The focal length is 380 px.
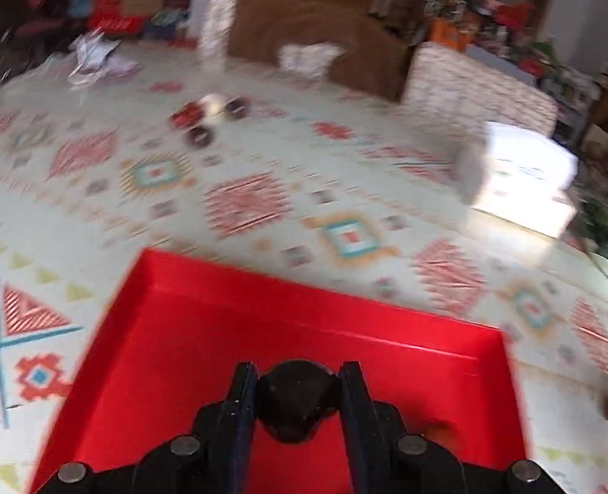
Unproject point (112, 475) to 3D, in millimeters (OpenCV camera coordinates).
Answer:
(-45, 53, 68)

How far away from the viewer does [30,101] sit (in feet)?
1.348

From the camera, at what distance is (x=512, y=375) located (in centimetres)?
19.8

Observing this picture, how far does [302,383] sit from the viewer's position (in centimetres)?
11.4

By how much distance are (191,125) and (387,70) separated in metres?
0.605

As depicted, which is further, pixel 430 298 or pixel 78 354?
pixel 430 298

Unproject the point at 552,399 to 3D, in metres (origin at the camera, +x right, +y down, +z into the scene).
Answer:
(0.196, 0.115, 0.232)

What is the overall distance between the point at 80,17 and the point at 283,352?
12.041ft

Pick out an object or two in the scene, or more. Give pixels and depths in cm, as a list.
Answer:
- red tray [239, 327]: 22.2 cm
- small dark round fruit [297, 398]: 11.0 cm
- patterned tablecloth [177, 204]: 30.1 cm

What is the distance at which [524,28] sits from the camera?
2.349 metres

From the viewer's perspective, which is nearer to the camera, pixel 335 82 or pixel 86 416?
pixel 86 416

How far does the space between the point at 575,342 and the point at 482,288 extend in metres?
0.117

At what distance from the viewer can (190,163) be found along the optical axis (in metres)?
0.350

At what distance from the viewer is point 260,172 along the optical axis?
0.362 metres

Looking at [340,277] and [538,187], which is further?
[538,187]

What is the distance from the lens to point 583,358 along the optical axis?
0.272 meters

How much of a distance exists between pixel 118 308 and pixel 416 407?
180mm

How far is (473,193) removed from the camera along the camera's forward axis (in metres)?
0.412
